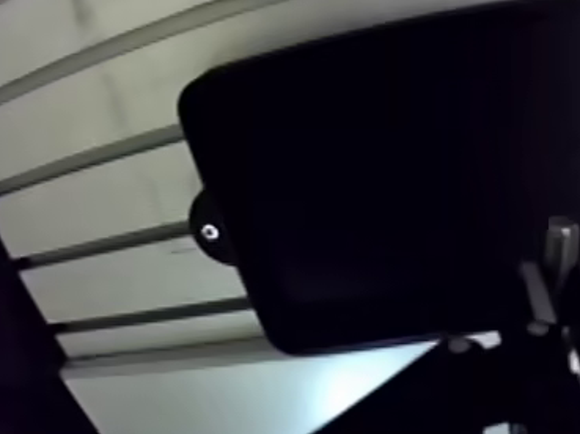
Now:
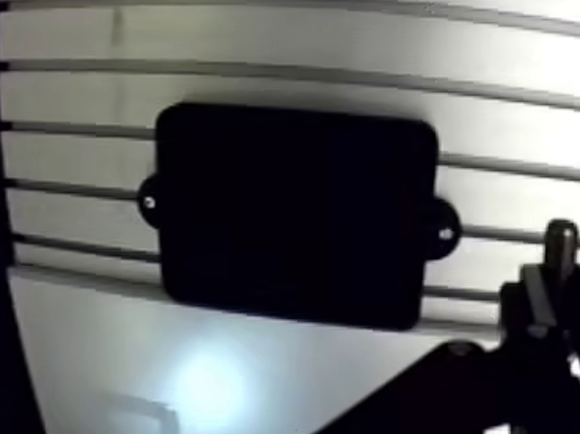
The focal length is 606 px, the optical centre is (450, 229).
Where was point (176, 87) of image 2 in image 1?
[193, 50]
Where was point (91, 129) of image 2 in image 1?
[95, 156]
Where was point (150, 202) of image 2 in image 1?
[210, 231]
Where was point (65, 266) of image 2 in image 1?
[129, 346]
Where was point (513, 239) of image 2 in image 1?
out of view
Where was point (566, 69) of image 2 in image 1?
out of view
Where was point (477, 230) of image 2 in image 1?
out of view
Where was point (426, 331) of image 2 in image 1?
out of view
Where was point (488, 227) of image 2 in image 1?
out of view
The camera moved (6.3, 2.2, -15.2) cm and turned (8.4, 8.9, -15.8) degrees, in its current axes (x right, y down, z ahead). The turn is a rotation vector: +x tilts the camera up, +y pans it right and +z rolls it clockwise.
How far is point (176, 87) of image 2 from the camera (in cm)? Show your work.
Same point in image 1: (193, 50)
Lens distortion: too large to triangulate
Depth by eye ≈ 39.0 cm
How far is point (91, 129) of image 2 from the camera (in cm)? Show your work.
Same point in image 1: (95, 156)
Lens distortion: too large to triangulate
Depth by eye ≈ 40.3 cm
